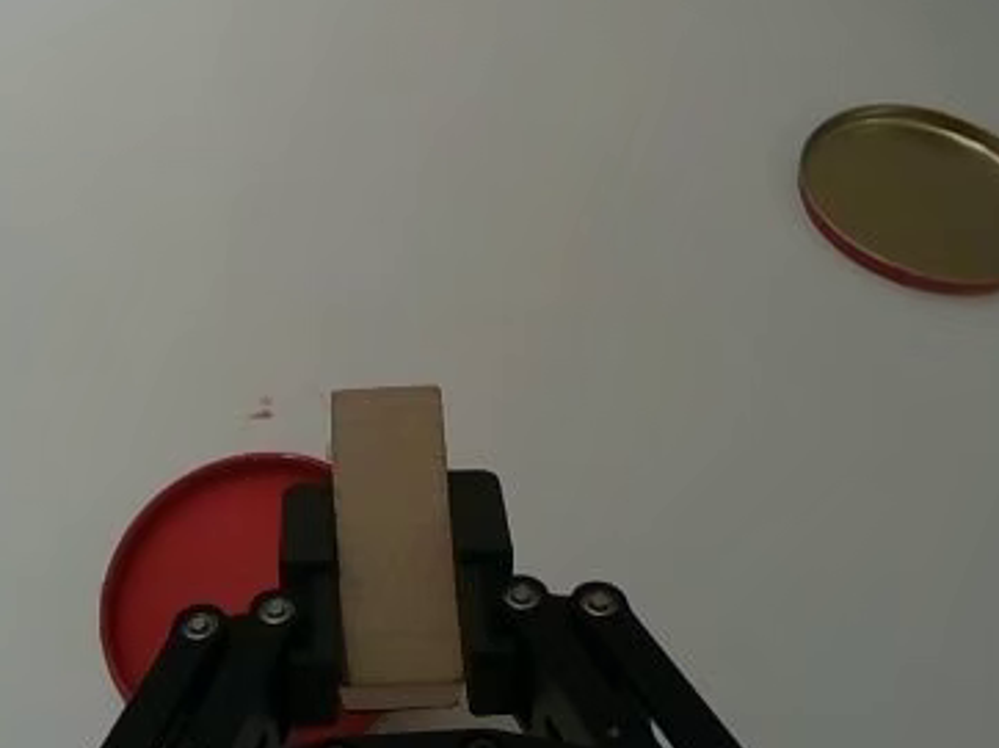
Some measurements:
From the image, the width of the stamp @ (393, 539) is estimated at 1.7 centimeters.
